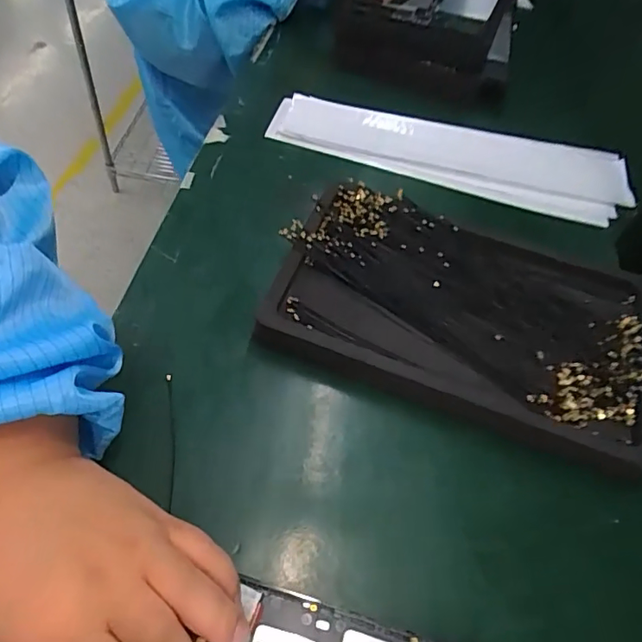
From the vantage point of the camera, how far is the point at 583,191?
450mm

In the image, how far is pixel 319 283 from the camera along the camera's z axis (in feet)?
1.147

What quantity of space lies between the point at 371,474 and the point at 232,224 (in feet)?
0.676

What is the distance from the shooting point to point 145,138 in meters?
1.373

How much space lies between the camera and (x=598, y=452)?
0.960 ft

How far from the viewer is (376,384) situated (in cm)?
30.7

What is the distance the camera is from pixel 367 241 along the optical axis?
37.1 cm

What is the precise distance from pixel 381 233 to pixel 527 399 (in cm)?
14.9

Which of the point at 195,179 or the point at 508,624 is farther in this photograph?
the point at 195,179

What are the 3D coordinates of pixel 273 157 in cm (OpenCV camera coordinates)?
(-4.1, -13.8, 44.3)

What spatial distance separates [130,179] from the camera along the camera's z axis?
1.447 m

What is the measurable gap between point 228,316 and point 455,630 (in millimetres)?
215

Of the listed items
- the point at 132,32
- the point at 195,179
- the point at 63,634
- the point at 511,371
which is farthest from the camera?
the point at 132,32

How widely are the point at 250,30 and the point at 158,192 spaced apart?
0.938 metres

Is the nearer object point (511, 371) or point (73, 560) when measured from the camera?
point (73, 560)

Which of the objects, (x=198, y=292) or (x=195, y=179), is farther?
(x=195, y=179)

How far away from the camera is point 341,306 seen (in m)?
0.339

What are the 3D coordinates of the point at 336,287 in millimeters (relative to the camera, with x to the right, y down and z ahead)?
(10, -22, 350)

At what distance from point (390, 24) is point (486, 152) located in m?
0.158

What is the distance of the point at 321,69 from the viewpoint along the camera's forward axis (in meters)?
0.550

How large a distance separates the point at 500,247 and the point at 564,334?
0.079 metres

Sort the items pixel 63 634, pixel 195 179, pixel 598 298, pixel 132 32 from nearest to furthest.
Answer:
pixel 63 634 < pixel 598 298 < pixel 195 179 < pixel 132 32

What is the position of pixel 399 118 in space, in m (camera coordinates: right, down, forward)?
(0.071, -0.183, 0.483)
